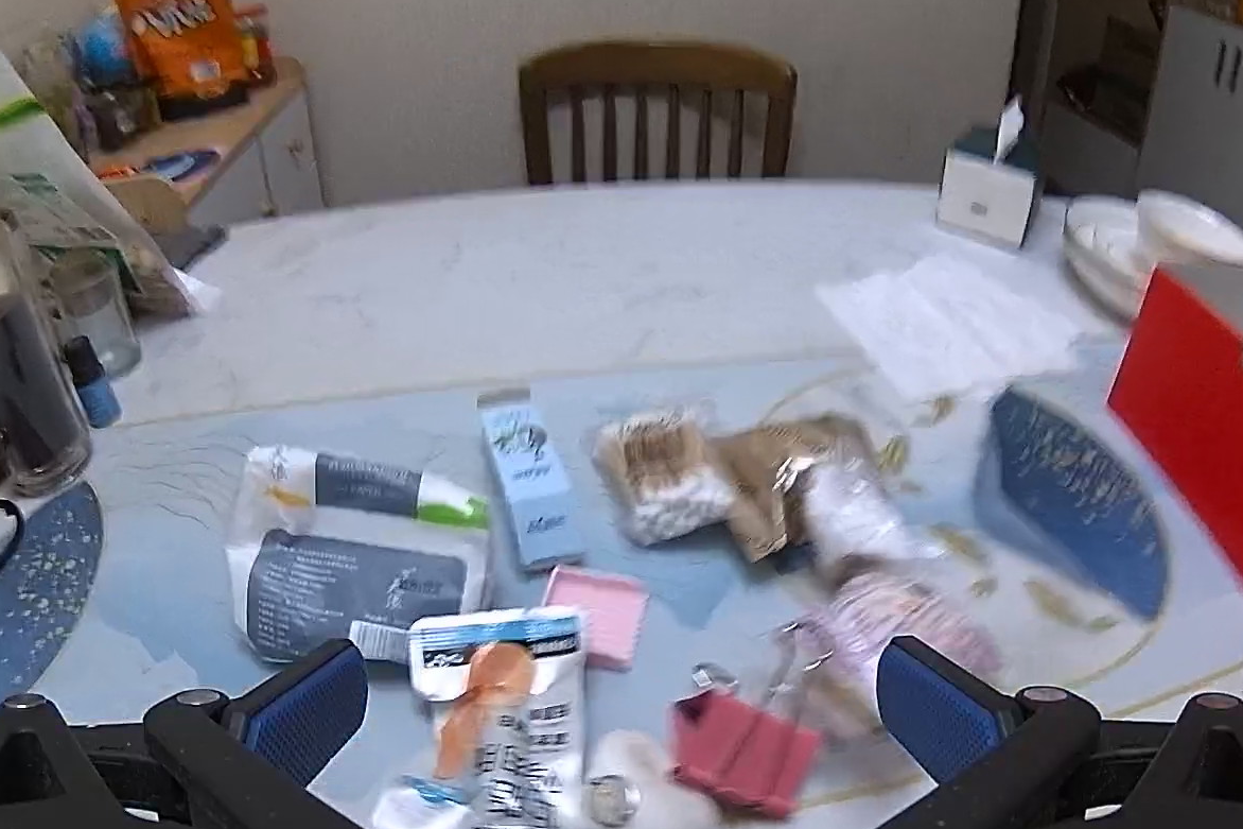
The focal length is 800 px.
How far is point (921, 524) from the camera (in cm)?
38.5
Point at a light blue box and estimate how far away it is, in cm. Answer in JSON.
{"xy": [525, 477], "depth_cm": 36.5}
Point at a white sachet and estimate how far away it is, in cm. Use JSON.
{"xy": [505, 704], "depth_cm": 28.3}
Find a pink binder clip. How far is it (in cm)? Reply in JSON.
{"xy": [743, 747], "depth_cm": 26.1}
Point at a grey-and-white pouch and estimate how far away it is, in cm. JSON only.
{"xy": [356, 546], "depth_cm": 31.9}
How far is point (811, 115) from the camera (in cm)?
130.7
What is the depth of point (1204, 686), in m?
0.30
